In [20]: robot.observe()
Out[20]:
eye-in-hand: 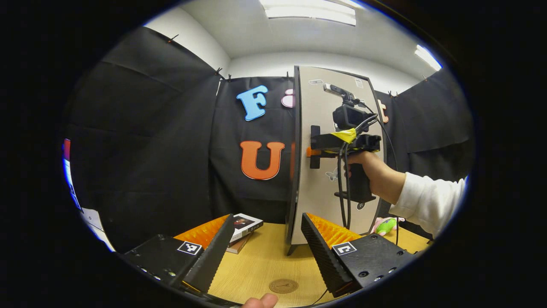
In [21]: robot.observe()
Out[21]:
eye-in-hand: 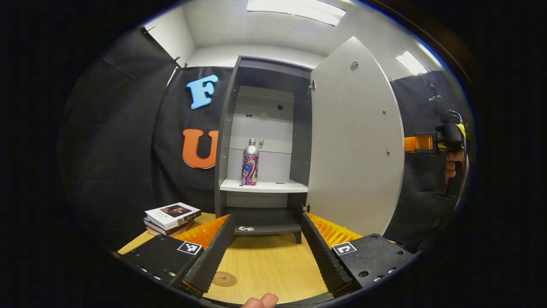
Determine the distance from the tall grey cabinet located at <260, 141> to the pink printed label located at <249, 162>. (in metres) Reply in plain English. The direct distance between the tall grey cabinet located at <260, 141> and the pink printed label located at <249, 162> works out to 0.242m.
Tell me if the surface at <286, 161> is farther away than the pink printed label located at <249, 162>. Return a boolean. True
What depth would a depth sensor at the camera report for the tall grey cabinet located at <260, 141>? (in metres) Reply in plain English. The estimated depth of the tall grey cabinet located at <260, 141> from the camera is 0.701m.
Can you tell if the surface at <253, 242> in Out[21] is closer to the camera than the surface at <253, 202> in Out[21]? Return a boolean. True
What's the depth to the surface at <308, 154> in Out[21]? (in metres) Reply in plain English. Along the camera's viewing axis, the surface at <308, 154> in Out[21] is 0.532m out.
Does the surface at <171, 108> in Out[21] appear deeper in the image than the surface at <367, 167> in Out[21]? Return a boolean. True
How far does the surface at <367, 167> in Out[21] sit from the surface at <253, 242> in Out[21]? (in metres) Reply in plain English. The surface at <253, 242> in Out[21] and the surface at <367, 167> in Out[21] sit about 0.576m from each other.
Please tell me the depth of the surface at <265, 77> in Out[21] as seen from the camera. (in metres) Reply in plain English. The camera's distance to the surface at <265, 77> in Out[21] comes out to 0.565m.
